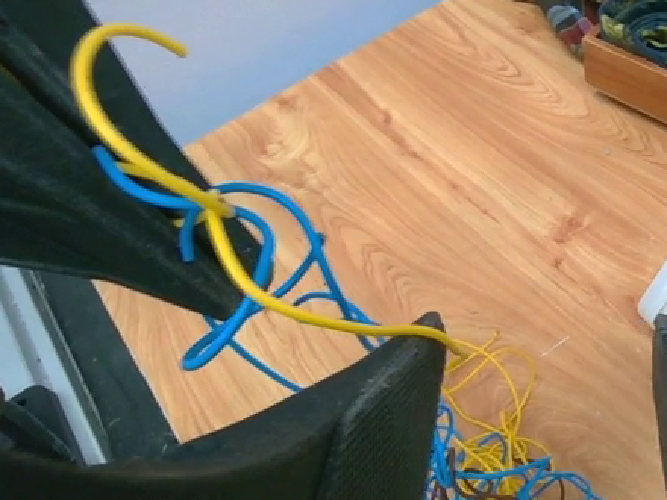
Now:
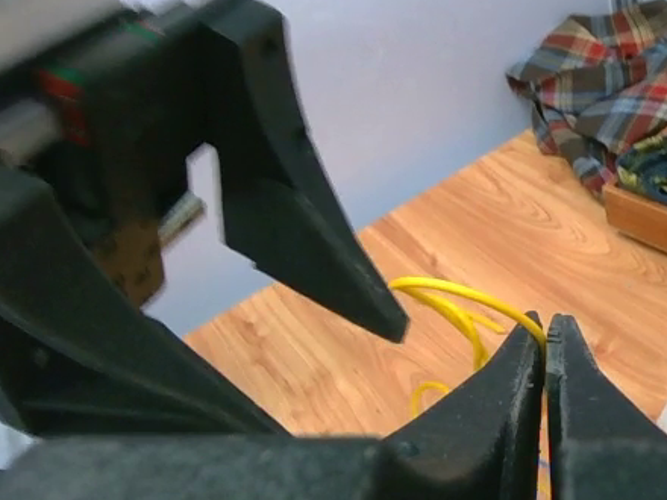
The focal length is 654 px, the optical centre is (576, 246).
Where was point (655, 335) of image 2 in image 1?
[636, 209]
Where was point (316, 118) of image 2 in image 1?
out of view
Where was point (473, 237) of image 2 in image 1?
[433, 92]
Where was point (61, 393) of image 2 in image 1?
moved
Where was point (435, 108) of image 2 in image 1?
out of view
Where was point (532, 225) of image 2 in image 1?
[500, 80]
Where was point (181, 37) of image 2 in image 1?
moved
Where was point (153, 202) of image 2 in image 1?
moved
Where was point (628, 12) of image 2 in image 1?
out of view
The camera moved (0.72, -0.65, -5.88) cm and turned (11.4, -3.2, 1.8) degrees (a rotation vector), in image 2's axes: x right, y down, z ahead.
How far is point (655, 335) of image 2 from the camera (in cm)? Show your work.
Match in image 1: (636, 209)
Lens distortion: small
Corrected for the turn = (636, 209) rotated by (-11.4, 3.2, -1.8) degrees = (675, 338)
Shift in x = 675 − 655 = 20 px
Pixels from centre = 675 − 576 = 99 px
Depth = (focal length × move right − pixels from centre × move ahead) / shift = (654 × 0.72 − 99 × (-5.88)) / 20 = (470.88 − (-582.12)) / 20 = 1053 / 20 = 52.6 cm
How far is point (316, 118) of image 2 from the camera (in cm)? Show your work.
Match in image 1: out of view, so can't triangulate
Depth ≈ 67.4 cm
